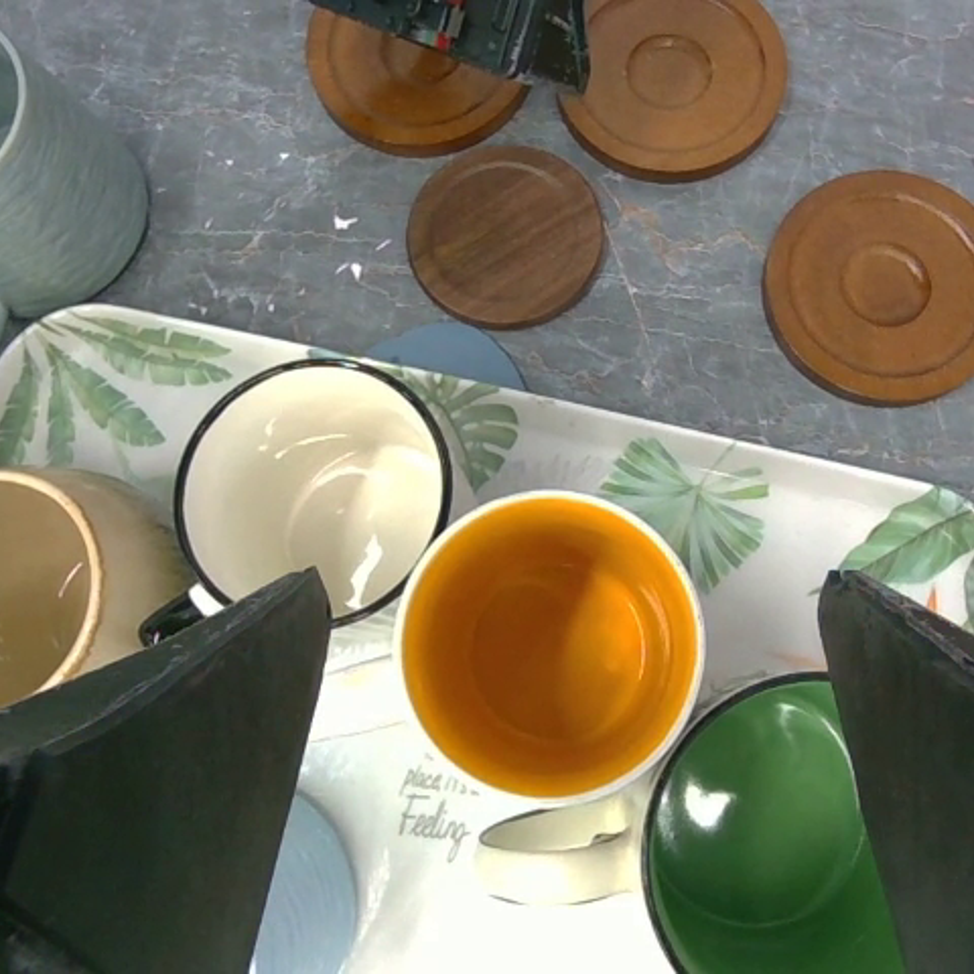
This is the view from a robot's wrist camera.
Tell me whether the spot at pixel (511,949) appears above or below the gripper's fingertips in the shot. Below.
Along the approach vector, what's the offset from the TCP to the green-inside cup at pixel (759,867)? Approx. 1.8 centimeters.
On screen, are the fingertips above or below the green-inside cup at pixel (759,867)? Above.
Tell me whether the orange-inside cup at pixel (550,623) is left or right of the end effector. Left.
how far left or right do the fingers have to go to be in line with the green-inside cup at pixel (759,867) Right: 7.1 centimeters.
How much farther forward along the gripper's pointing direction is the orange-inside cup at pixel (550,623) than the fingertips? Approx. 10.2 centimeters.
